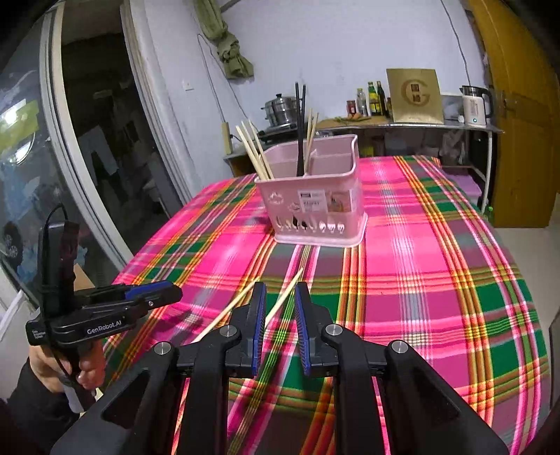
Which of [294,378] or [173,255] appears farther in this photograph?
[173,255]

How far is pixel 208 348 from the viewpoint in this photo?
66 mm

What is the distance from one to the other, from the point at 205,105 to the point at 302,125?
50.03 inches

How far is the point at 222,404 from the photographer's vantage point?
44 mm

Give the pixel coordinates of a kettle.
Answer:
[474,105]

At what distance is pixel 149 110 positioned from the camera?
1010 millimetres

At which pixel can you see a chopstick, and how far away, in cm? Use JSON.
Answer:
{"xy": [284, 298], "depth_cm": 25.5}

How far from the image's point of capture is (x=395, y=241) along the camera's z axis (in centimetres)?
27.5

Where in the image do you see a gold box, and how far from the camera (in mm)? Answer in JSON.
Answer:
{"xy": [417, 95], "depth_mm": 753}

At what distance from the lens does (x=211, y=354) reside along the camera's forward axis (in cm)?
6.3

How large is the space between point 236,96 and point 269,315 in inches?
69.79

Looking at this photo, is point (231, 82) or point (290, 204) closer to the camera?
point (290, 204)

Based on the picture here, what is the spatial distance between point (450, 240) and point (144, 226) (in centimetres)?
329.0

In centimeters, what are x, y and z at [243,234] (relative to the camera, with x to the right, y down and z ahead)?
(-6.7, -0.1, 40.9)

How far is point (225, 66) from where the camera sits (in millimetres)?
1284

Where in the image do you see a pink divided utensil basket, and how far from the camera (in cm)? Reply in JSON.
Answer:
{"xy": [317, 210], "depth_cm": 29.0}

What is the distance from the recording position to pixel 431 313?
6.76 inches

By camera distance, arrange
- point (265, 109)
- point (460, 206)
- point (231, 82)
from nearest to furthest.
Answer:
point (460, 206) → point (265, 109) → point (231, 82)

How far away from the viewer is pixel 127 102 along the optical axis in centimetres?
197.9

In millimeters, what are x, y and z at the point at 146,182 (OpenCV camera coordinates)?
(-1951, -768, 2685)

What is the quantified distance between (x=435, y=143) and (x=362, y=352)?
1625mm
